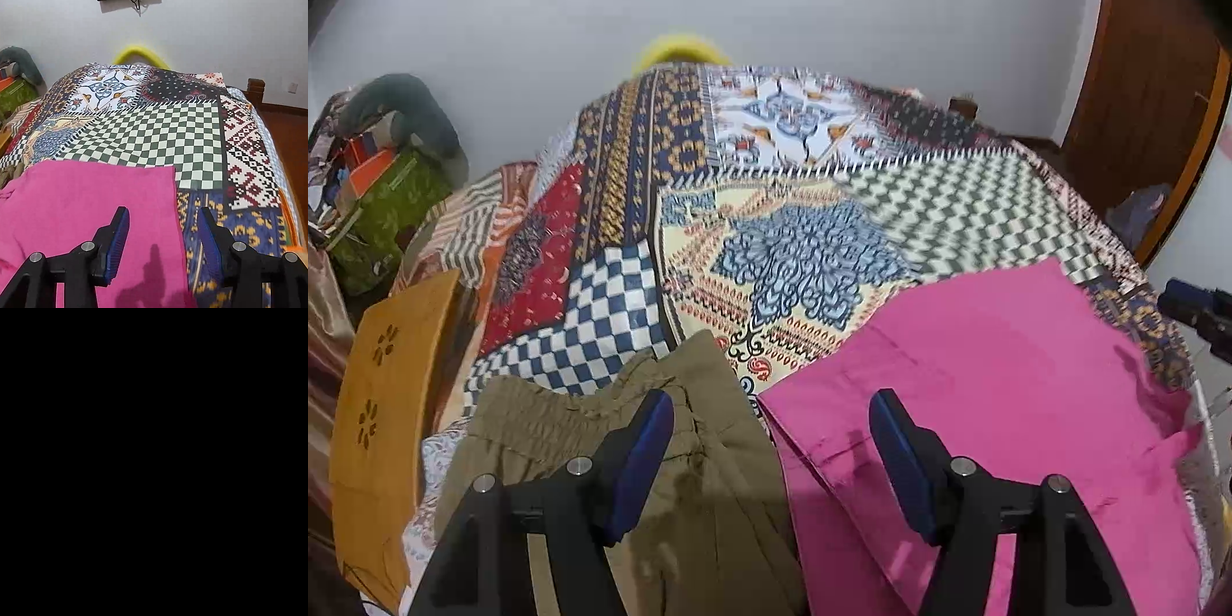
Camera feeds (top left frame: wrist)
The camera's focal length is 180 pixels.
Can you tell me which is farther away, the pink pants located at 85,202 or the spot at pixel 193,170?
spot at pixel 193,170
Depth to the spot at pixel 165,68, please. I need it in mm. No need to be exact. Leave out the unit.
1203
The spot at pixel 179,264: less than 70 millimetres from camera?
no
